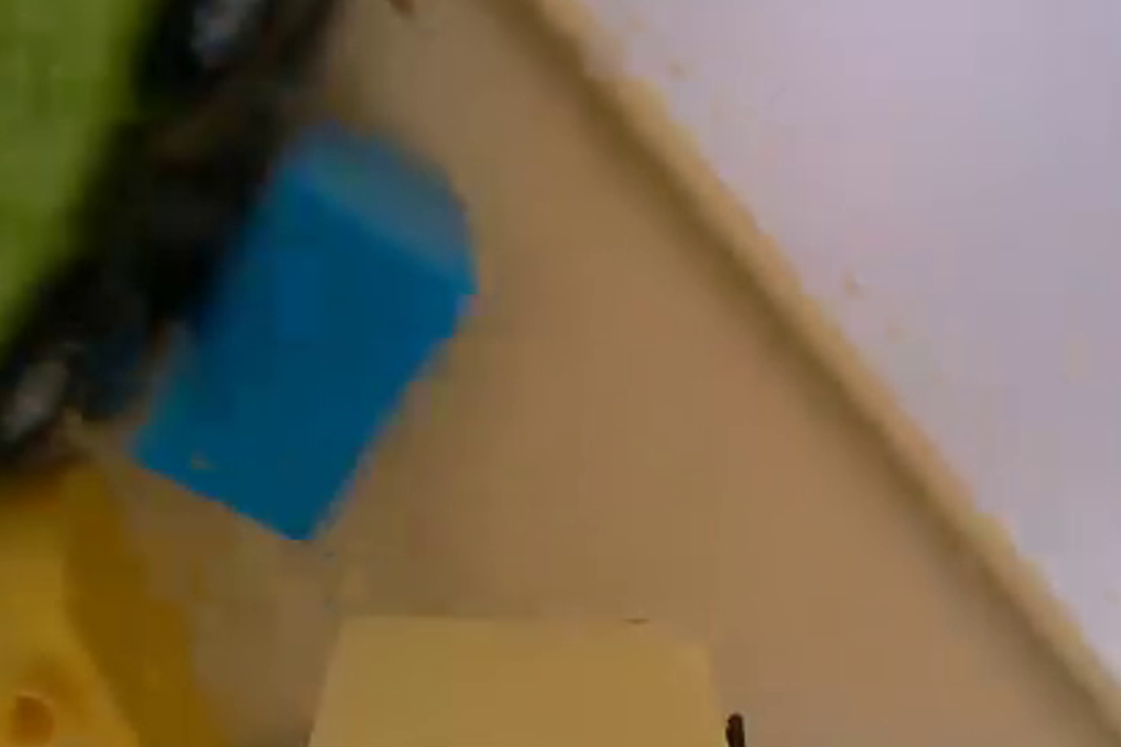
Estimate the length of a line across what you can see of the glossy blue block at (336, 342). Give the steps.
Actual size ~ 1.9 cm
Endpoints: (221, 278), (406, 382)
Size in the image = sqrt((406 - 221)**2 + (382 - 278)**2) = 212 px
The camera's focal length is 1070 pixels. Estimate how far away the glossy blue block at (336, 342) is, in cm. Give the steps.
Distance from the camera = focal length * actual size / size in the image = 1070 * 1.9 / 212 = 9.6 cm
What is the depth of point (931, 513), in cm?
13.0
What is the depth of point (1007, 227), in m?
0.117
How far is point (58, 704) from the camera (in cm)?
13.0
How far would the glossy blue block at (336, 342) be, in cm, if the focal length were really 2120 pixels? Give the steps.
Distance from the camera = focal length * actual size / size in the image = 2120 * 1.9 / 212 = 19.0 cm
